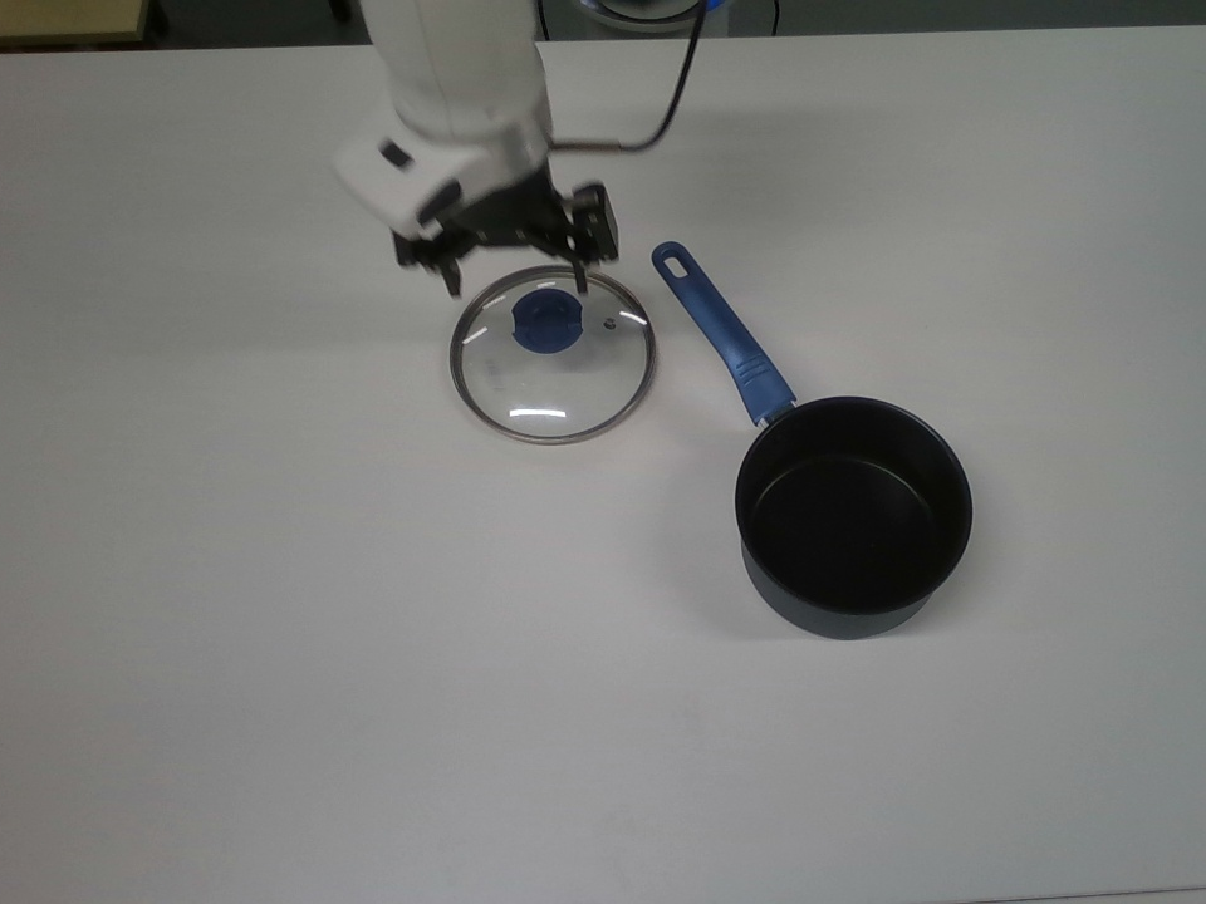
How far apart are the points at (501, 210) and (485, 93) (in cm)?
10.5
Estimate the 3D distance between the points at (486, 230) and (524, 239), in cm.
4.5
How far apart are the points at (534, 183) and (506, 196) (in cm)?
2.2
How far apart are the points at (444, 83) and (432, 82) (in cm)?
0.6
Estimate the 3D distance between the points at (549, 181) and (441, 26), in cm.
17.9
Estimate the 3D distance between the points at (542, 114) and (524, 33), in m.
0.067
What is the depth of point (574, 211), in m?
0.760
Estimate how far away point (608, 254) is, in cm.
79.5
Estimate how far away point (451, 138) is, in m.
0.628
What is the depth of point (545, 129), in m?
0.671
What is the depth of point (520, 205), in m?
0.707
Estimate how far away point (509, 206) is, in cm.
70.2
